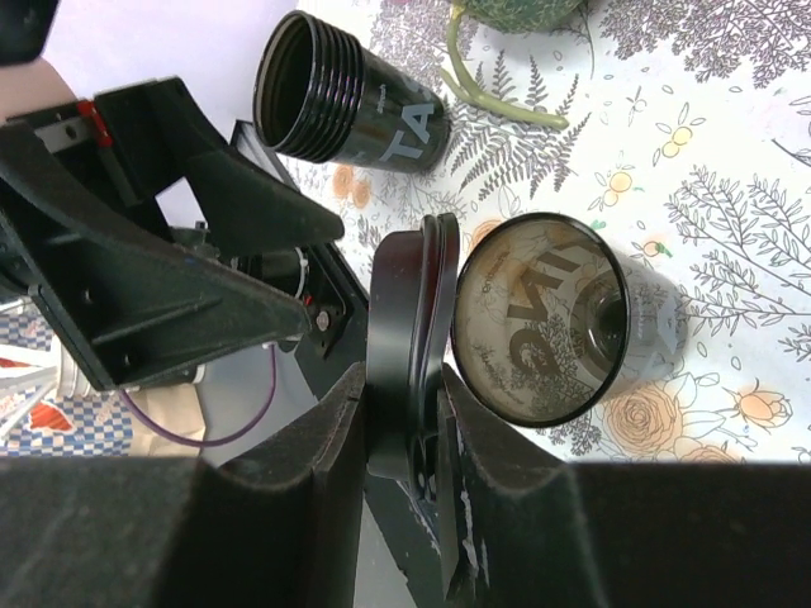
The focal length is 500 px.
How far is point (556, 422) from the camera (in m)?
0.192
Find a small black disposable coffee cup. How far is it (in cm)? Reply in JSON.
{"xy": [370, 117], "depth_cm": 32.5}
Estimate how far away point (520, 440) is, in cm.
8.8
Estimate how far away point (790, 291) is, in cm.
21.3
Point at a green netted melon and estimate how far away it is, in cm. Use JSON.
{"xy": [499, 19], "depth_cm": 27.0}
